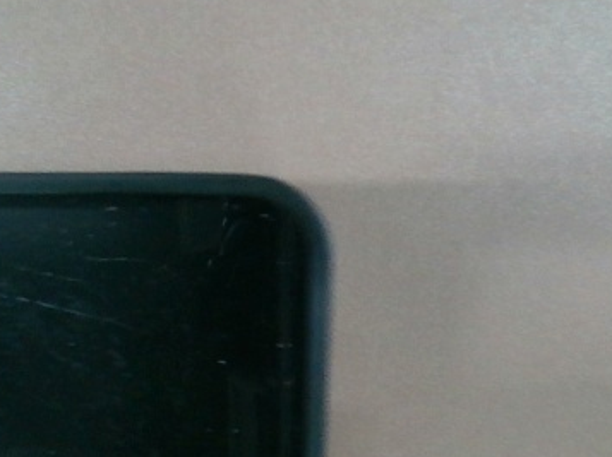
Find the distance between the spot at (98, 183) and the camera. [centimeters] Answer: 18.8
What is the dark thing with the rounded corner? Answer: It's a dark, glossy object with a raised rim and light scratches, possibly a phone or tablet in a case.
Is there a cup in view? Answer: No, there isn't.
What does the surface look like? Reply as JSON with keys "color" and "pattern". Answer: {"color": "pale beige-grey", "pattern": "plain"}
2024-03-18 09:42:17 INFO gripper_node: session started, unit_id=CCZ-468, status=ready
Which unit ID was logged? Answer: The logged unit ID is CCZ-468.
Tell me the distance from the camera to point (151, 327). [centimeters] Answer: 19.2
